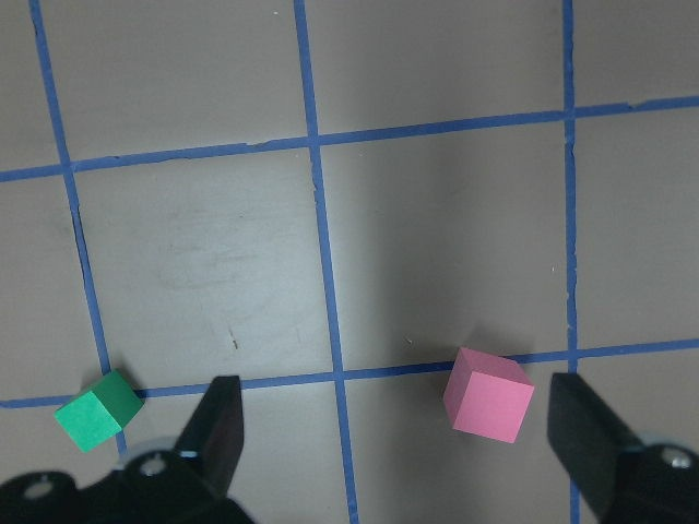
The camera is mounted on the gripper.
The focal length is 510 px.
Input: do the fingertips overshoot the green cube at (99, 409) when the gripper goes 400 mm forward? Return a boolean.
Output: True
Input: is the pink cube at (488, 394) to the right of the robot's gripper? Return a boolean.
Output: True
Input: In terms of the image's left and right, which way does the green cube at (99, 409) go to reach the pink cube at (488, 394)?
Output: Right
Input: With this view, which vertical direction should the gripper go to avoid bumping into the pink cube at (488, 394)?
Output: Up
